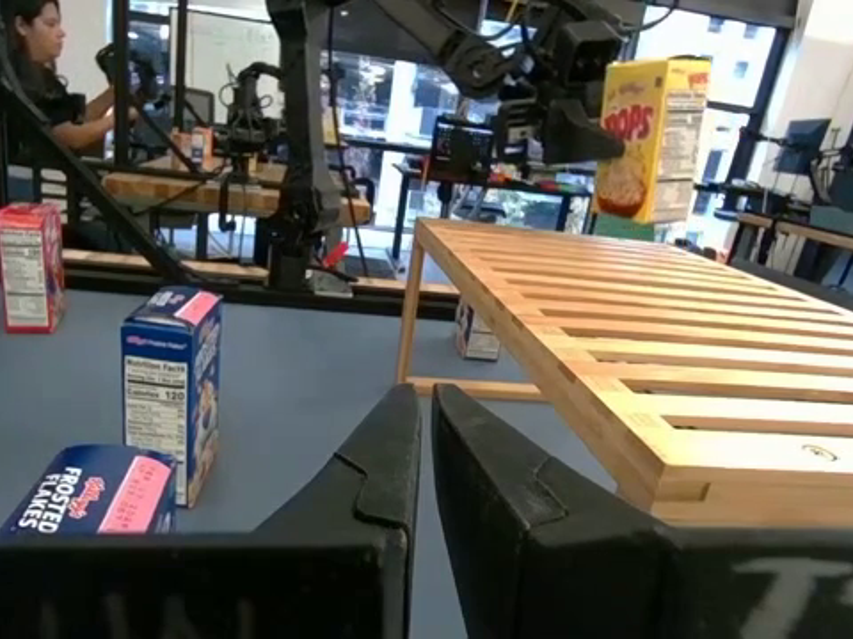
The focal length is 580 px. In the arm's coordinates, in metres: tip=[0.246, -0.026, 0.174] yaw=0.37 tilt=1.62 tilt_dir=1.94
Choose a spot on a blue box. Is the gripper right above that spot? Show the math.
Blue box: pixel (102, 494)
Where the gripper would land: below the image
Error right in the image ≈ -0.086 m
Error up in the image ≈ 0.055 m
Image right, in the arm's axes = (cos(yaw), sin(yaw)) = (cos(0.37), sin(0.37)) = (0.932, 0.362)
Image up, in the arm's axes = (-sin(yaw), cos(yaw)) = (-0.362, 0.932)
Move = error right * image right + error up * image up = -0.086 * (0.932, 0.362) + 0.055 * (-0.362, 0.932) = (-0.100, 0.020) m
Target = tip + move = (0.246, -0.026) + (-0.100, 0.020) = (0.146, -0.006) m
Distance to move = sqrt((-0.100)^2 + 0.020^2) = 0.102 m
Lined up (within 0.02 m)? 0.102 >= 0.02, so no
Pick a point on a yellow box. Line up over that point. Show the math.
Yellow box: pixel (654, 103)
Where the gripper would land: below the image
Error right in the image ≈ 0.192 m
Error up in the image ≈ 0.371 m
Image right, in the arm's axes = (cos(yaw), sin(yaw)) = (cos(0.37), sin(0.37)) = (0.932, 0.362)
Image up, in the arm's axes = (-sin(yaw), cos(yaw)) = (-0.362, 0.932)
Move = error right * image right + error up * image up = 0.192 * (0.932, 0.362) + 0.371 * (-0.362, 0.932) = (0.045, 0.415) m
Target = tip + move = (0.246, -0.026) + (0.045, 0.415) = (0.291, 0.389) m
Distance to move = sqrt(0.045^2 + 0.415^2) = 0.417 m
Lined up to begin with (within 0.02 m)? 0.417 >= 0.02, so no
